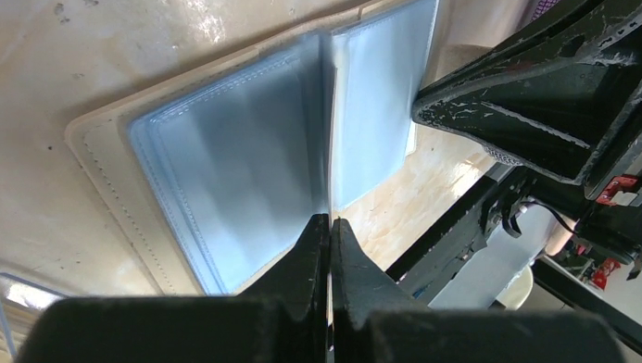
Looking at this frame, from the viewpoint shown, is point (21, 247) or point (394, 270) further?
point (394, 270)

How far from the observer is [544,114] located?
0.164 metres

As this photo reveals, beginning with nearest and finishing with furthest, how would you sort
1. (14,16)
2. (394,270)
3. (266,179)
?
(14,16) < (266,179) < (394,270)

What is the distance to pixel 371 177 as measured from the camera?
21.5 cm

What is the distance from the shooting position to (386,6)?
15.6 centimetres

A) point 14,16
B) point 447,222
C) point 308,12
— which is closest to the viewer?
point 14,16

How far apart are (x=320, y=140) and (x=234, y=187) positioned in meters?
0.041

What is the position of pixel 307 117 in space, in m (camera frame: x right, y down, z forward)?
(-0.005, -0.025, 0.154)

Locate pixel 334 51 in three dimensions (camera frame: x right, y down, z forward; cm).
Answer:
(0.5, -4.7, 14.4)

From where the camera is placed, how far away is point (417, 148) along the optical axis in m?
0.244

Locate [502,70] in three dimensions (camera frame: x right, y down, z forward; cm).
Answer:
(7.2, -4.4, 15.7)

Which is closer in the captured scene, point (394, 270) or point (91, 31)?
point (91, 31)

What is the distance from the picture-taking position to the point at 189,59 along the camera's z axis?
116 millimetres

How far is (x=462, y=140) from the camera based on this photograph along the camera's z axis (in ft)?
0.933

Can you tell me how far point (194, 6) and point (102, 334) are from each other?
0.099 m

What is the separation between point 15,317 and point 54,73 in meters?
0.078

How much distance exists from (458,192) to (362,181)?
0.522 feet

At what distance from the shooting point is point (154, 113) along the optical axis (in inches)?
4.48

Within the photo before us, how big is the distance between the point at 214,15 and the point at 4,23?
49 mm

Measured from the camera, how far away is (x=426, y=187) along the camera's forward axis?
0.287m

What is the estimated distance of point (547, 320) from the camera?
3.2cm

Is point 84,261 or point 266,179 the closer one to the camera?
point 84,261

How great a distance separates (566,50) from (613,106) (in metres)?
0.029
